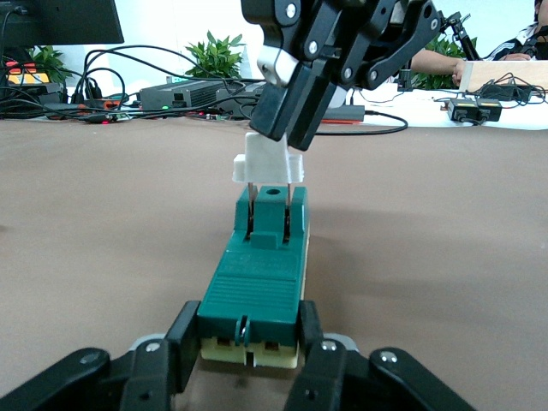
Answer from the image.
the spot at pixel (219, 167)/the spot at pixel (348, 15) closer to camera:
the spot at pixel (348, 15)
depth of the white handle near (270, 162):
18.6 cm
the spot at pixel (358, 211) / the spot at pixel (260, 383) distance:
18.5 cm
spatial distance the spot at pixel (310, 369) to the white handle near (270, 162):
11.5 cm
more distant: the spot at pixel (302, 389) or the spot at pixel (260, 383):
the spot at pixel (260, 383)
